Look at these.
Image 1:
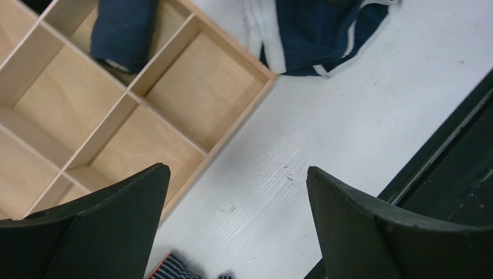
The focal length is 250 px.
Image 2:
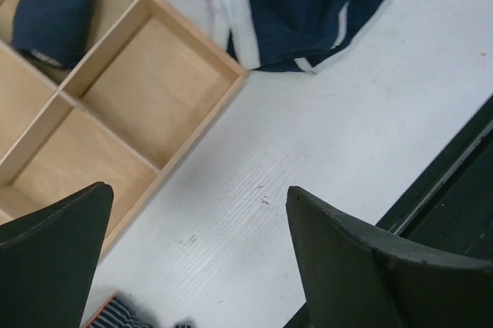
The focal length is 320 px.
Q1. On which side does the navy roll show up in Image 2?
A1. left

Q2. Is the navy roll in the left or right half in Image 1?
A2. left

